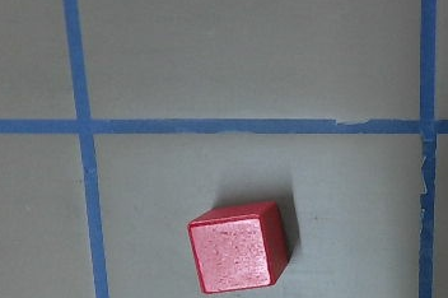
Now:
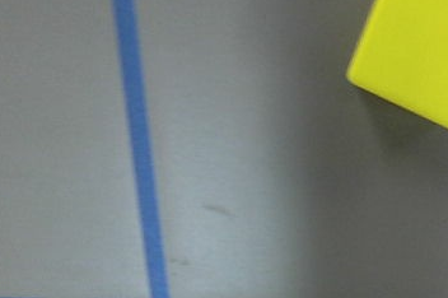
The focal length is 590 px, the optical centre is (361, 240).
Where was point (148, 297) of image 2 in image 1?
[417, 117]
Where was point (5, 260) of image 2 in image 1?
[311, 86]
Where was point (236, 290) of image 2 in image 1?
out of view
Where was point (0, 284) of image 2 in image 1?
[304, 107]
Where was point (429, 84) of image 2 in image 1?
out of view
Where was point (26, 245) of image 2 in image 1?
[329, 73]
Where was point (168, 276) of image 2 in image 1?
[435, 98]
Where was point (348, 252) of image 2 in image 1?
out of view
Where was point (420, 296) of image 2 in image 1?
out of view
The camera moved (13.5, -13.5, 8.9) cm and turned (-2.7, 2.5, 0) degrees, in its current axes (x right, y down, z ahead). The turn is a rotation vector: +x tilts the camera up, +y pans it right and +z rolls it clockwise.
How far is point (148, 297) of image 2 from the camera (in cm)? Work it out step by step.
Match in image 1: (417, 117)
Lens distortion: small
With the camera's turn undone = (417, 117) rotated by (2.7, -2.5, 0) degrees = (392, 88)
Parallax in x = 392 - 148 = 244 px
Pixels from centre = 392 - 361 = 31 px
Depth = (focal length * move right - pixels from centre * move ahead) / parallax = (590 * 13.5 - 31 * 8.9) / 244 = (7965 - 275.9) / 244 = 7689.1 / 244 = 31.5 cm
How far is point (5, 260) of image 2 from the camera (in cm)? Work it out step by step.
Match in image 1: (311, 86)
Lens distortion: small
With the camera's turn undone = (311, 86) rotated by (2.7, -2.5, 0) degrees = (284, 55)
Parallax in x = 284 - 5 = 279 px
Pixels from centre = 284 - 361 = -77 px
Depth = (focal length * move right - pixels from centre * move ahead) / parallax = (590 * 13.5 - (-77) * 8.9) / 279 = (7965 - (-685.3)) / 279 = 8650.3 / 279 = 31.0 cm
